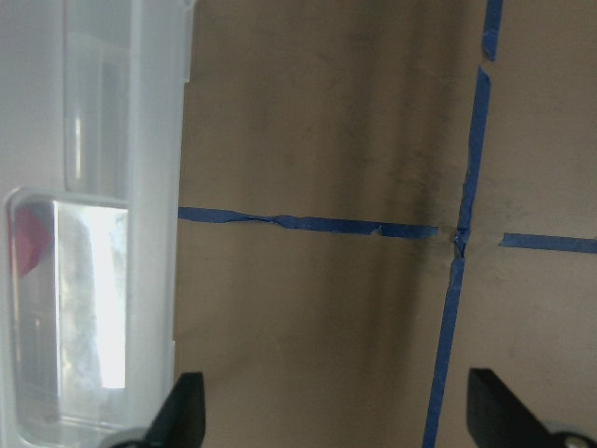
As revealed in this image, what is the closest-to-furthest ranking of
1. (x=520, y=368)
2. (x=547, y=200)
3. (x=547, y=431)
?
(x=547, y=431) < (x=547, y=200) < (x=520, y=368)

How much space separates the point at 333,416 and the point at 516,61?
291mm

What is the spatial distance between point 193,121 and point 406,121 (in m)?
0.147

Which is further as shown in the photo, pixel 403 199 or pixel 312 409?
pixel 312 409

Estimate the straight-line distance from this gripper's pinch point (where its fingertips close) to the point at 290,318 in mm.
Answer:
169

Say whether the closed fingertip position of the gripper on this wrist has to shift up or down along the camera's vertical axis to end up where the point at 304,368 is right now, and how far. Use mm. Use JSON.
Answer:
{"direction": "down", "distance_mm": 54}

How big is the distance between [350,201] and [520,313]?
15.1cm

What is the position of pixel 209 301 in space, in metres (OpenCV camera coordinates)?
(-0.072, 0.061, 0.328)

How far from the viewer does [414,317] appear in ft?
1.056

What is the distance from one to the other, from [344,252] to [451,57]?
150 millimetres

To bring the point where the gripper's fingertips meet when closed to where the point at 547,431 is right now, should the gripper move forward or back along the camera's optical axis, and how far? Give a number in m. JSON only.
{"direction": "back", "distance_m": 0.049}

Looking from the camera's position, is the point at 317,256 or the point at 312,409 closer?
the point at 317,256

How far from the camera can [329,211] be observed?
1.013 feet

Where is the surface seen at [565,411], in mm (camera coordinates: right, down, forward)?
(203, 148, 332)

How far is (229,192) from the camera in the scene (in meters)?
0.310

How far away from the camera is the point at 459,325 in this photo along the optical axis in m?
0.322

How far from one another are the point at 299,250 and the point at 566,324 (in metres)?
0.205

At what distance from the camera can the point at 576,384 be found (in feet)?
1.074

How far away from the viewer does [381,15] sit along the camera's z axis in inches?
11.03

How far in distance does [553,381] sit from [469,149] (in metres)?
0.190

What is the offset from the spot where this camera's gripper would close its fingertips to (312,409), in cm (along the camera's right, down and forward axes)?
(-0.5, 8.9, 18.2)

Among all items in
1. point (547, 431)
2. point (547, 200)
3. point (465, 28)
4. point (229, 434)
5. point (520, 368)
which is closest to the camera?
point (547, 431)

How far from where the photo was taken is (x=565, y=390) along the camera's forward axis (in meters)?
0.329

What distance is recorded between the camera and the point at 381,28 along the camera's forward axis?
0.925 feet

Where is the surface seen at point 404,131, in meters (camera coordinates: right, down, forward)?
(0.068, -0.061, 0.295)

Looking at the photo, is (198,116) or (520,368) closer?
(198,116)

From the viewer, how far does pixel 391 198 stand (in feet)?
0.999
